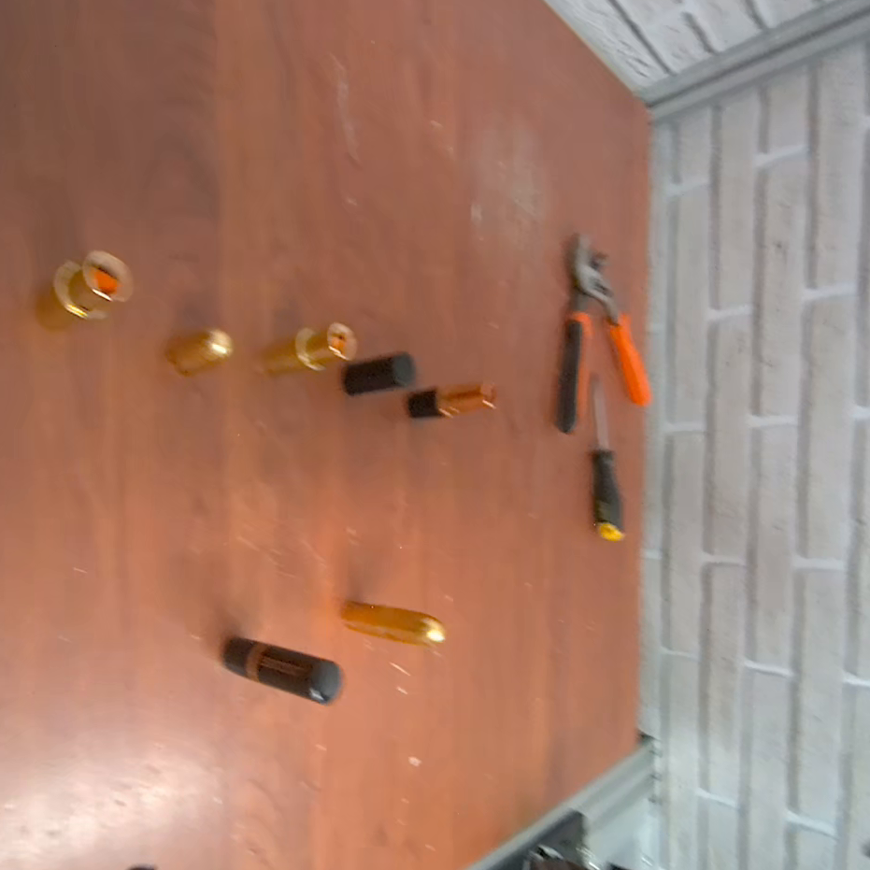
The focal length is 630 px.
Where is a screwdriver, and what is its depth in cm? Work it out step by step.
Position in the image: (609, 513)
Edge pixels: (604, 403), (608, 540)
Size in pixels = √((608 − 604)² + (540 − 403)²) = 137 px
Real size ≈ 13.7 cm
Depth = focal length × real size / size in pixels = 630 × 13.7 / 137 = 63.0 cm
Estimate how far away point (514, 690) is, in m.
0.570
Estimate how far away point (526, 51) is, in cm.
53.9
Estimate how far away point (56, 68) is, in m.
0.283
